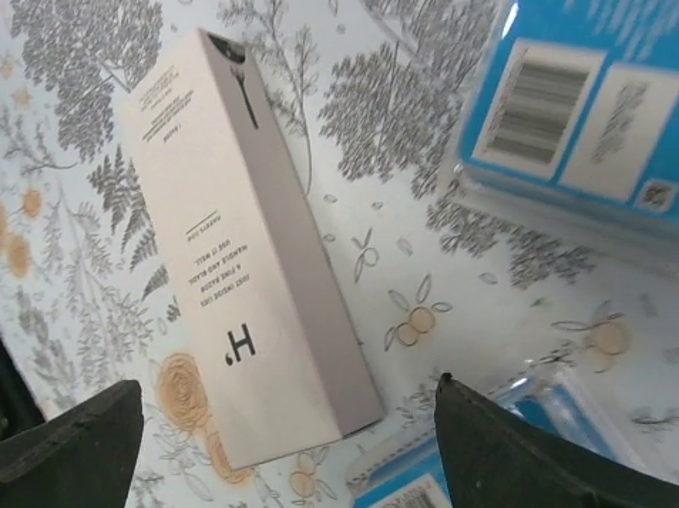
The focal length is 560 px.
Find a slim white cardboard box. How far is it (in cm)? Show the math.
Location: (275, 347)
Edge pixels: (166, 55), (311, 448)
Size in the image = √((311 - 166)² + (448 - 55)²) = 419 px
Actual size ≈ 16.3 cm
Distance from the camera = focal length × actual size / size in the image = 560 × 16.3 / 419 = 21.8 cm
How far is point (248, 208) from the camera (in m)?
0.20
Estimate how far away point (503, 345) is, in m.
0.19
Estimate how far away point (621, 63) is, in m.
0.14
